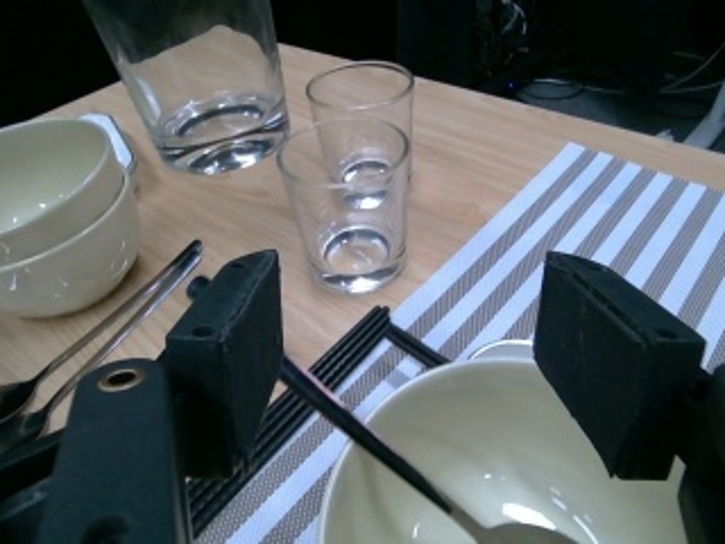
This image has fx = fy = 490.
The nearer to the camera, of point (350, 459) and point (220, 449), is point (220, 449).
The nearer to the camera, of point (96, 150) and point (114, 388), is point (114, 388).
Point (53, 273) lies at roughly 10.8 inches from the camera.
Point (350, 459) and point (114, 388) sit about 4.3 inches from each other.
